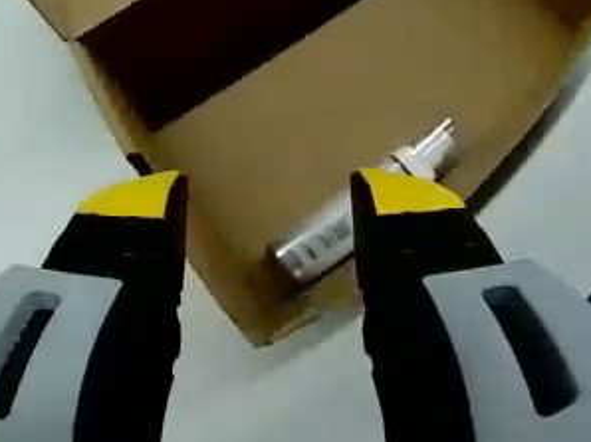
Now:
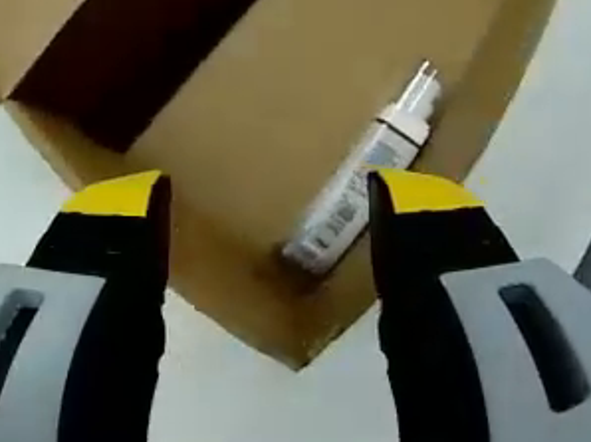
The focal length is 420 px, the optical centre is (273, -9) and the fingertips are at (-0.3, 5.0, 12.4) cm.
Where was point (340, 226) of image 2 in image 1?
[332, 241]
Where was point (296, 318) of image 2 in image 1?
[271, 312]
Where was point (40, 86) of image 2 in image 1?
[105, 41]
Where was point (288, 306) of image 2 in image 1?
[268, 308]
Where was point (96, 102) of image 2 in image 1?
[146, 76]
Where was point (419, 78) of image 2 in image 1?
[438, 131]
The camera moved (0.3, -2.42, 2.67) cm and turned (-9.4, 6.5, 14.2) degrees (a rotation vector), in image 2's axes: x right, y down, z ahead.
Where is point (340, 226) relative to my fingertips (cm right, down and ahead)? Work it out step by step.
Same point in image 1: (332, 241)
Lens distortion: significant, but it mostly cancels in the depth
With the camera's turn undone = (332, 241) rotated by (9.4, -6.5, -14.2) degrees = (328, 139)
Disparity in y = 139 - 226 = -87 px
Pixels from centre = 139 - (-9) = 148 px
Depth = (focal length * move down - pixels from centre * move ahead) / disparity = (420 * (-2.42) - 148 * 2.67) / (-87) = (-1016.4 - 395.16) / (-87) = -1411.56 / (-87) = 16.2 cm
Right of the camera ≈ 2.9 cm
Down from the camera ≈ 10.3 cm
From the fingertips = (right, down, depth) - fingertips = (2.9, 10.3, 16.2) - (-0.3, 5.0, 12.4) = (3.2, 5.3, 3.8) cm
Would the fingertips close on that exact spot? no
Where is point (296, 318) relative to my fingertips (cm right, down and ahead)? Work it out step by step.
Same point in image 1: (271, 312)
Lens distortion: too large to triangulate
Estimated depth ≈ 13.5 cm
Right of the camera ≈ 1.0 cm
Down from the camera ≈ 13.6 cm
From the fingertips = (right, down, depth) - fingertips = (1.0, 13.6, 13.5) - (-0.3, 5.0, 12.4) = (1.3, 8.6, 1.1) cm
Would the fingertips close on that exact spot? no
